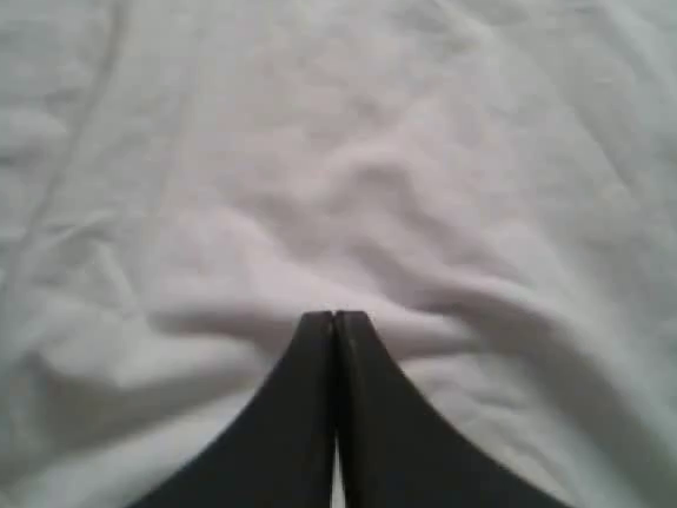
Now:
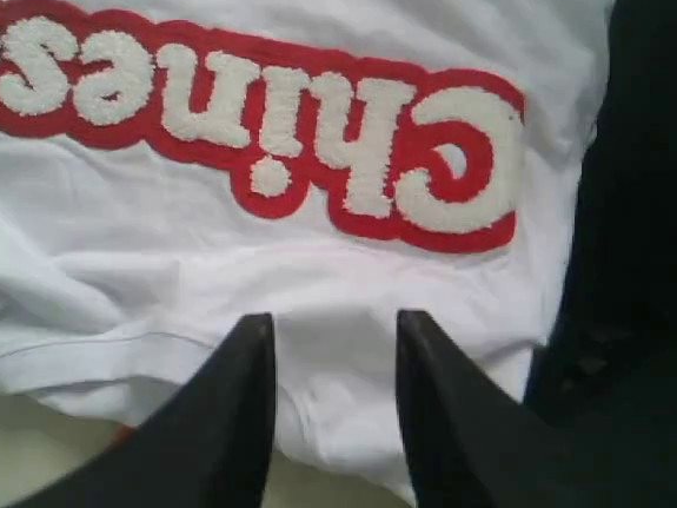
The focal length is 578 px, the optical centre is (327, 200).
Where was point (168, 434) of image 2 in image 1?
on the gripper
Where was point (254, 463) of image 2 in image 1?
on the gripper
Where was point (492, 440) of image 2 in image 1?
on the gripper
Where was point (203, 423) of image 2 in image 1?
on the gripper
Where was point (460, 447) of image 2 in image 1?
on the gripper
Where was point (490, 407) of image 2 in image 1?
on the gripper
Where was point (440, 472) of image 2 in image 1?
on the gripper
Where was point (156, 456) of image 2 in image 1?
on the gripper
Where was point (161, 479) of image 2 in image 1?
on the gripper
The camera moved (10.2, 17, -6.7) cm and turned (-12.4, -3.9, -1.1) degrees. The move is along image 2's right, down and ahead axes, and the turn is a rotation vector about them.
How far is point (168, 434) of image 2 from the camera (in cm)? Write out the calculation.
Match in image 1: it moves with the camera, so can't triangulate
Depth ~ 7.4 cm
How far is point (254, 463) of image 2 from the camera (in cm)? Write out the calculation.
Match in image 1: it moves with the camera, so can't triangulate
Depth ~ 9.7 cm
